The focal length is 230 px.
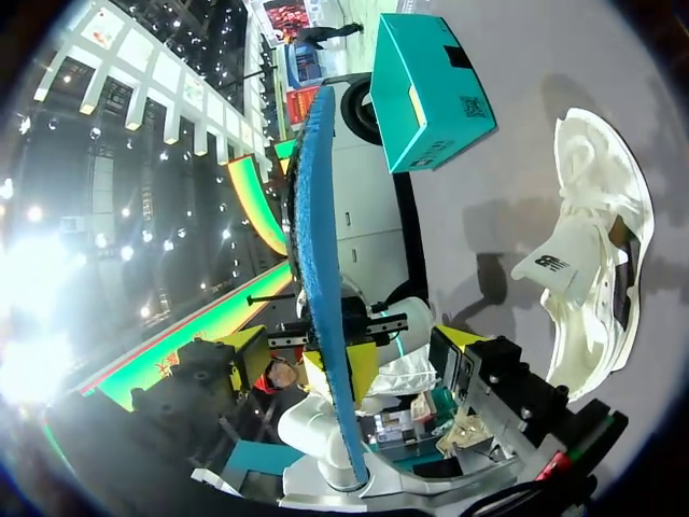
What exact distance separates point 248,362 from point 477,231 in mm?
513

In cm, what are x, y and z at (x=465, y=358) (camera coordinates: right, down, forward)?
(4.4, 4.2, 7.1)

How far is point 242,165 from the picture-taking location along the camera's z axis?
18.662 feet

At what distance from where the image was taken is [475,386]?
0.203 ft

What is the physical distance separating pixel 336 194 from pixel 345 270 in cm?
88.1

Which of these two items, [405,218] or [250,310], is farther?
[250,310]

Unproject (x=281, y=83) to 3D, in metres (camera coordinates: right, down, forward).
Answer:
(-2.069, -4.999, 5.414)

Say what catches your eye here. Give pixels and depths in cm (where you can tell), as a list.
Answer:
- insole (319, 268)
- shoe (587, 248)
- teal box (431, 86): 28.4 cm

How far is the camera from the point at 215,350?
71 mm

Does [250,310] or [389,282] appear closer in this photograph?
[389,282]

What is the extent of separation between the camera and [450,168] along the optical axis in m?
0.529

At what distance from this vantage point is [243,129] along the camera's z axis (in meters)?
5.896

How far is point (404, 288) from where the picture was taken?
2622 millimetres

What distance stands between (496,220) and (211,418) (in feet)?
1.570

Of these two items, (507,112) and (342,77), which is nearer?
(507,112)

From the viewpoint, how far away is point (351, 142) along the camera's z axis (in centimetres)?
251.2

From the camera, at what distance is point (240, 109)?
18.507ft

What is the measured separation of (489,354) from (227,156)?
7229mm
